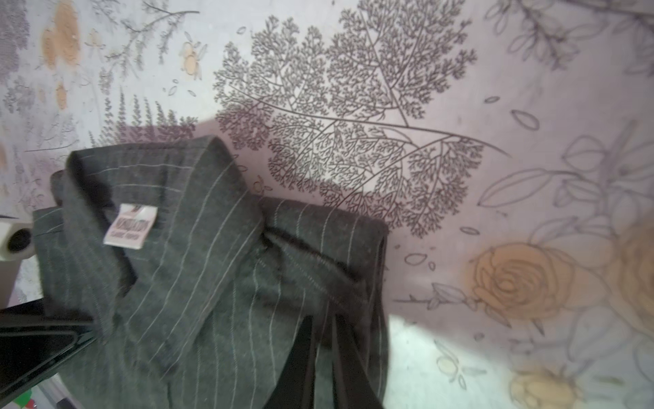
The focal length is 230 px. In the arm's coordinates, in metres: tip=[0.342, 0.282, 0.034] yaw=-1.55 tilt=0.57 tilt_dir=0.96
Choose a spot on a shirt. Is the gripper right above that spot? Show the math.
Shirt: pixel (212, 283)
Going straight down, the gripper lands at: (328, 320)
Offset right in the image ≈ -0.058 m
Offset up in the image ≈ 0.008 m
Image right, in the arm's axes = (cos(yaw), sin(yaw)) = (cos(-1.55), sin(-1.55)) = (0.021, -1.000)
Image up, in the arm's axes = (-sin(yaw), cos(yaw)) = (1.000, 0.021)
Move = offset right × image right + offset up × image up = -0.058 × (0.021, -1.000) + 0.008 × (1.000, 0.021) = (0.007, 0.058) m
Target = tip + move = (0.342, 0.282) + (0.007, 0.058) = (0.349, 0.340) m
Distance to move = √(0.007² + 0.058²) = 0.058 m
Lined up (within 0.02 m)? 0.058 ≥ 0.02, so no
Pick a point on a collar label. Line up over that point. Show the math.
Collar label: pixel (128, 227)
Going straight down, the gripper lands at: (328, 320)
Offset right in the image ≈ -0.122 m
Offset up in the image ≈ 0.029 m
Image right, in the arm's axes = (cos(yaw), sin(yaw)) = (cos(-1.55), sin(-1.55)) = (0.021, -1.000)
Image up, in the arm's axes = (-sin(yaw), cos(yaw)) = (1.000, 0.021)
Move = offset right × image right + offset up × image up = -0.122 × (0.021, -1.000) + 0.029 × (1.000, 0.021) = (0.026, 0.123) m
Target = tip + move = (0.342, 0.282) + (0.026, 0.123) = (0.368, 0.405) m
Distance to move = √(0.026² + 0.123²) = 0.126 m
Lined up to begin with (within 0.02 m)? 0.126 ≥ 0.02, so no
